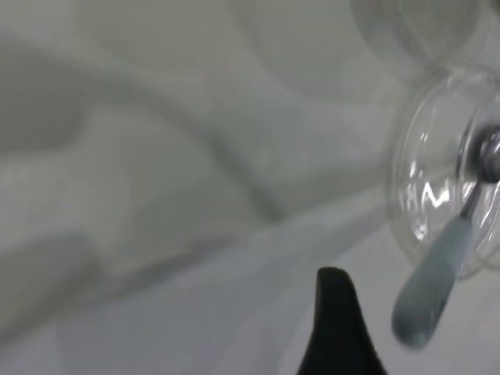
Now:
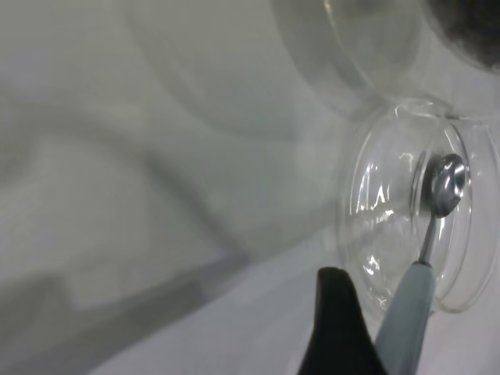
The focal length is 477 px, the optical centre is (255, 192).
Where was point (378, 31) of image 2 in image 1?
[440, 3]
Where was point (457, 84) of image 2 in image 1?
out of view
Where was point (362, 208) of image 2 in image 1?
[413, 169]
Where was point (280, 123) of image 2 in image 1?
[342, 83]
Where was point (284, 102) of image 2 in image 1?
[347, 65]
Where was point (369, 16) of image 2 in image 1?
out of view
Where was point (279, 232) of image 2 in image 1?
[334, 183]
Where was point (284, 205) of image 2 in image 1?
[340, 159]
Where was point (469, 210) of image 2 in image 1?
out of view
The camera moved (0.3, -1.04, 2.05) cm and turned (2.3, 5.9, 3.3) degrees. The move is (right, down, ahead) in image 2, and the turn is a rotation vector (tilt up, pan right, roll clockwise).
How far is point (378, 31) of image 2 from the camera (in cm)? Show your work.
In image 1: (440, 3)
Lens distortion: small
Without the rotation = (440, 3) rotated by (-2.3, -5.9, -3.3) degrees = (373, 22)
Disparity in y = 22 - 31 = -9 px, too small to triangulate
Depth ≈ 18.7 cm
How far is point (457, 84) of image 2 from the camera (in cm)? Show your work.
In image 1: out of view, so can't triangulate
Depth ≈ 23.1 cm
